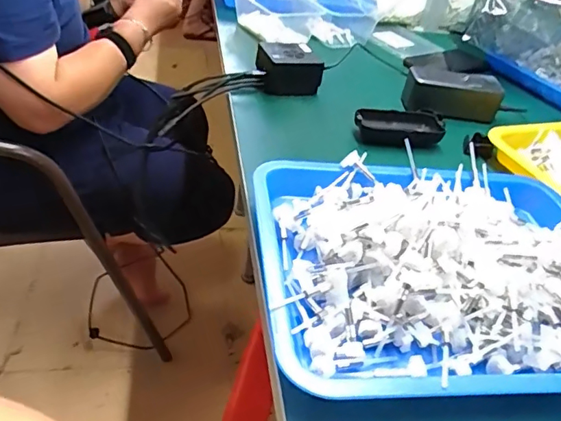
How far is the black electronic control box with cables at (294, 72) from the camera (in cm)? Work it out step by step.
Edge pixels: (256, 68), (324, 68)
True size ≈ 9.7 cm
Apparent size = 324 - 256 = 68 px
Focal length ≈ 500 px
Depth = focal length * true size / apparent size = 500 * 9.7 / 68 = 71.3 cm
